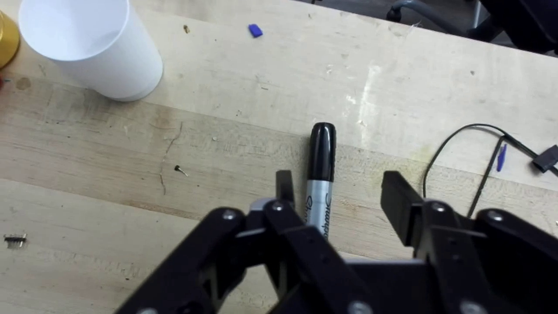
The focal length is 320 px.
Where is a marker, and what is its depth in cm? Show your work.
Position in the image: (322, 138)
Opposite edges: (307, 179), (333, 181)
Size in pixels = √((333 - 307)² + (181 - 179)²) = 26 px
Actual size ≈ 2.2 cm
Distance = focal length · actual size / size in pixels = 320 · 2.2 / 26 = 27.1 cm
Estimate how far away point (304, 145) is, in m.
0.29
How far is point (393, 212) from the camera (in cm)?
15.2
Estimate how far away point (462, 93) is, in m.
0.30
